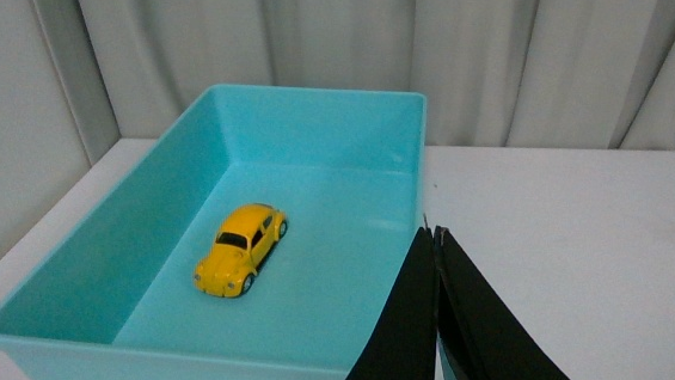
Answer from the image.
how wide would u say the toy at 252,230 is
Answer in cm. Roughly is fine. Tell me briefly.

To grasp the toy at 252,230, the gripper must open about 5 centimetres.

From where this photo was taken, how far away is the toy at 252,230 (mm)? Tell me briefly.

Along the camera's viewing axis, the toy at 252,230 is 411 millimetres out.

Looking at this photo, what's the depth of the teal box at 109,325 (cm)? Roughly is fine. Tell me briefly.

Looking through the camera, the teal box at 109,325 is about 36 centimetres away.

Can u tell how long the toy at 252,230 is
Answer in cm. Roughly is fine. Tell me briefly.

Measured along its longest side, the toy at 252,230 is about 9 centimetres.

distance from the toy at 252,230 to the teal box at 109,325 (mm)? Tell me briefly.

The distance separating the toy at 252,230 and the teal box at 109,325 is roughly 125 millimetres.

